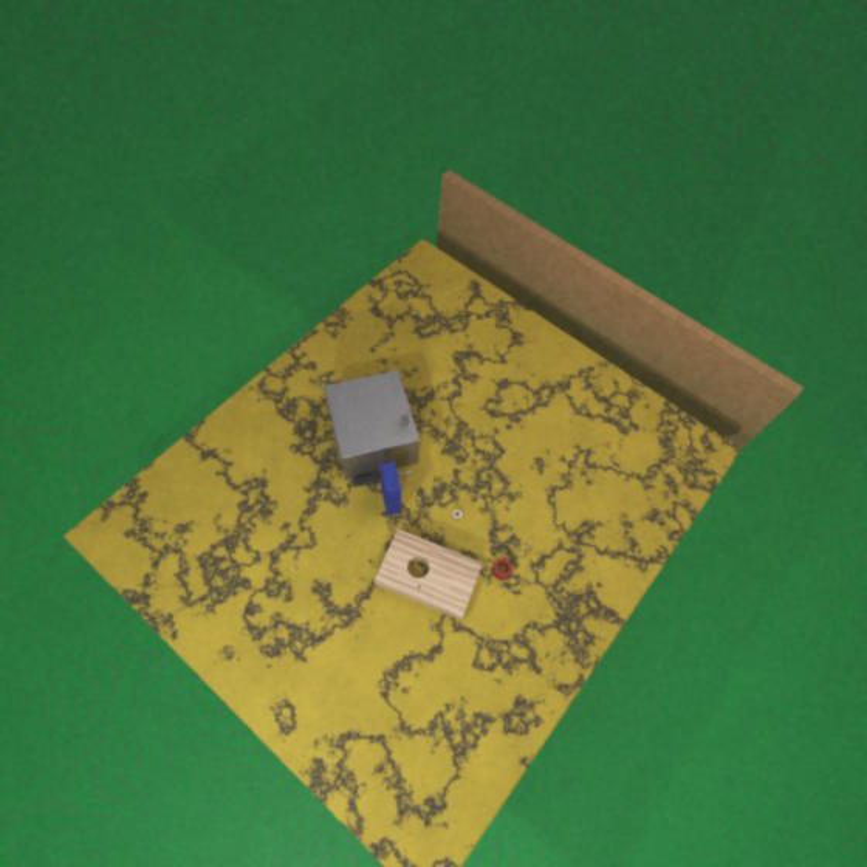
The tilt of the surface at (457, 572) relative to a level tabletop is 0 degrees.
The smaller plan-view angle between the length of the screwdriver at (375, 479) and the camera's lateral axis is 13 degrees.
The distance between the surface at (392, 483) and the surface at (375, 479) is 0.09 m.
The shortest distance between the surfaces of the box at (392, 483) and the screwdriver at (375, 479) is 0.01 m.
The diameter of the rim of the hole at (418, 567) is 0.03 m.
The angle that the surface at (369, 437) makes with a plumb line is 90 degrees.
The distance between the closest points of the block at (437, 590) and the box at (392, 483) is 0.03 m.
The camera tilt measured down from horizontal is 62 degrees.
